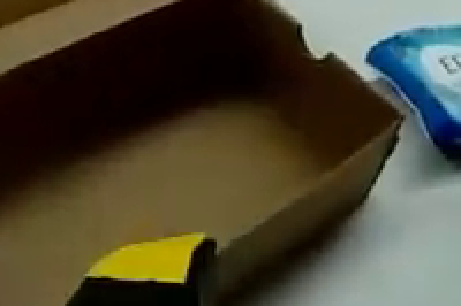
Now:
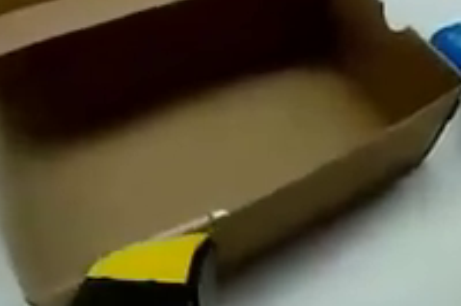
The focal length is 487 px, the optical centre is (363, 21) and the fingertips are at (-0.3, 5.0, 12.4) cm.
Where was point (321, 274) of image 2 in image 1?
out of view
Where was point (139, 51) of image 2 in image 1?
[37, 106]
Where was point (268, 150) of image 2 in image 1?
[188, 206]
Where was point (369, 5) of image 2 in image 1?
[286, 29]
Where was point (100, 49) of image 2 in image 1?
[2, 104]
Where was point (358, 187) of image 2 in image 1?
[295, 238]
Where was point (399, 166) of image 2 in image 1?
[340, 210]
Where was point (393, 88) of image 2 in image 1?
[323, 122]
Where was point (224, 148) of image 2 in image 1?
[140, 207]
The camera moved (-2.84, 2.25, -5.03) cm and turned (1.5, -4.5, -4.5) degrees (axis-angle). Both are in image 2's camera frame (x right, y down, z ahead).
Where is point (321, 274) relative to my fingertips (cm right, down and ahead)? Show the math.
Same point in image 1: out of view, so can't triangulate
Estimated depth ≈ 28.1 cm
Right of the camera ≈ -2.7 cm
Down from the camera ≈ 16.2 cm
Offset = (right, down, depth) - fingertips = (-2.7, 16.2, 28.1) - (-0.3, 5.0, 12.4) = (-2.4, 11.2, 15.7) cm
Between the fingers? no
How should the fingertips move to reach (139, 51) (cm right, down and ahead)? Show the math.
Same point in image 1: (37, 106)
Lens distortion: too large to triangulate
Estimated depth ≈ 31.5 cm
Right of the camera ≈ -15.7 cm
Down from the camera ≈ 2.1 cm
Offset = (right, down, depth) - fingertips = (-15.7, 2.1, 31.5) - (-0.3, 5.0, 12.4) = (-15.4, -2.9, 19.1) cm
Between the fingers? no
